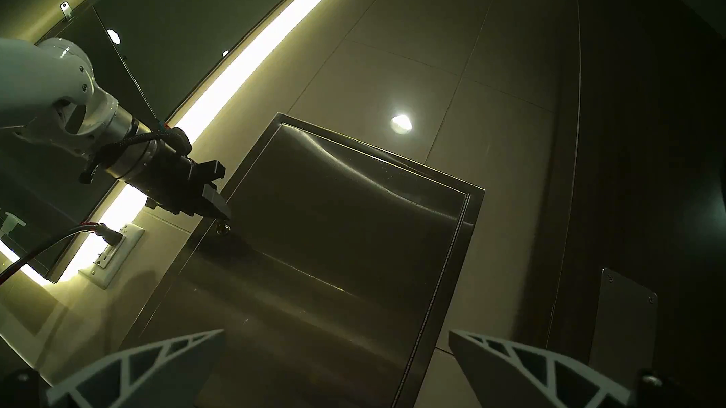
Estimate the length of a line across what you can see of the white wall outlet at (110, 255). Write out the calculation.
Physical span ≈ 12.1 cm
Opposite edges: (91, 281), (133, 224)
Span in the image = √((133 − 91)² + (281 − 224)²) = 71 px
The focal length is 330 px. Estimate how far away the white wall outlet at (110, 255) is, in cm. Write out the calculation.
Depth = focal length × physical span ÷ span in the image = 330 × 12.1 ÷ 71 = 56.2 cm
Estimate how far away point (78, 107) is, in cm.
31.2
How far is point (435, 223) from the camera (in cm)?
56.5
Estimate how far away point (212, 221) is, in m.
0.561
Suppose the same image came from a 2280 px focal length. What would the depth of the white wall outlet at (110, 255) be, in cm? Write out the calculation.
Depth = focal length × physical span ÷ span in the image = 2280 × 12.1 ÷ 71 = 388.6 cm
